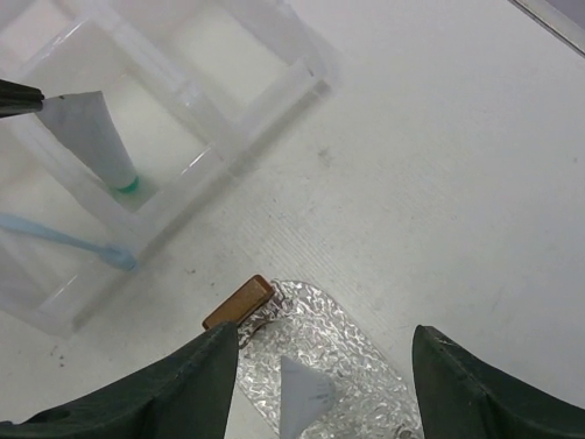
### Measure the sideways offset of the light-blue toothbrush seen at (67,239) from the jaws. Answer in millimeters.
263 millimeters left

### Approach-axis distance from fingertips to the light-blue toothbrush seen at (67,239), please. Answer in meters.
0.243 meters

